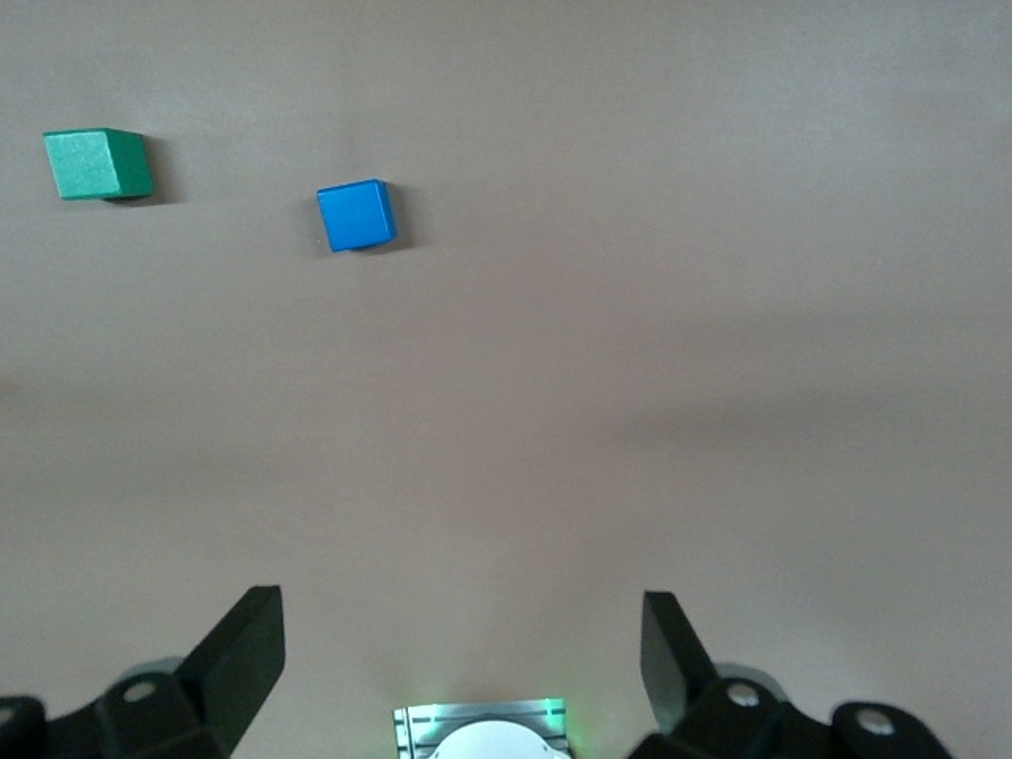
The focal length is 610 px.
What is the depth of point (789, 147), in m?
0.530
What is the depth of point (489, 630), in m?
0.661
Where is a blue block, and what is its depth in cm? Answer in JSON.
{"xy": [356, 209], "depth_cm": 48.7}
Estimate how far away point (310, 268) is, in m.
0.545
